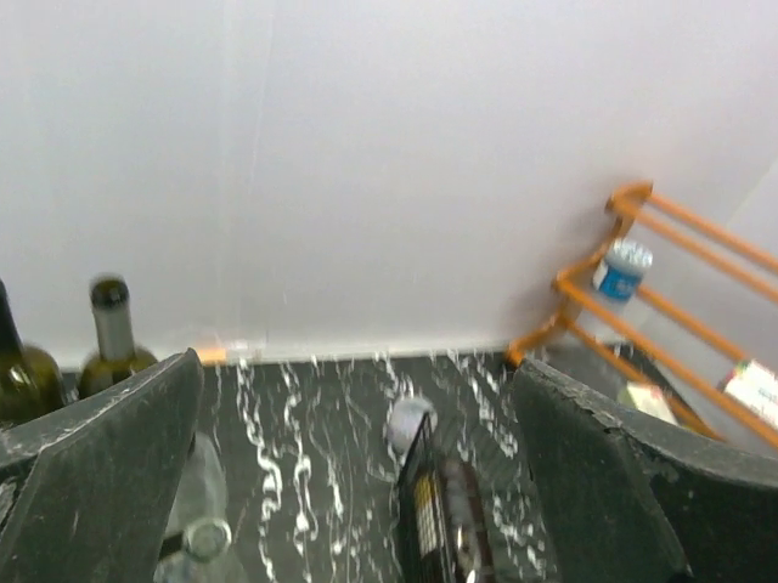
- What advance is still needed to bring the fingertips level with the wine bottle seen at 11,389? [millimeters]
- ~136 mm
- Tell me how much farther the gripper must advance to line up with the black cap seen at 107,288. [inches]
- ~7 in
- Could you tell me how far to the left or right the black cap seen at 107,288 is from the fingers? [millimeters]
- left: 198 mm
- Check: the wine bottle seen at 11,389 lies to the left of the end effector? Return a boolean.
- true
